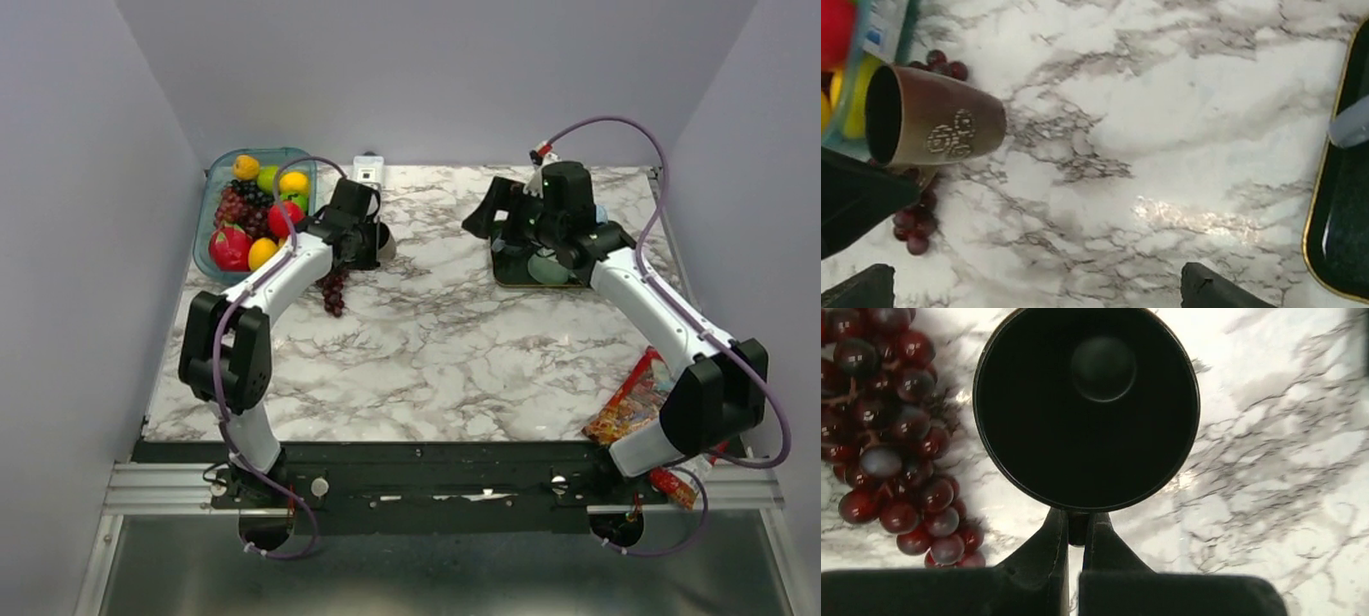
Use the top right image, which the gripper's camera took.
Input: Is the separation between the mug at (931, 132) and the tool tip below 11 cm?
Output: No.
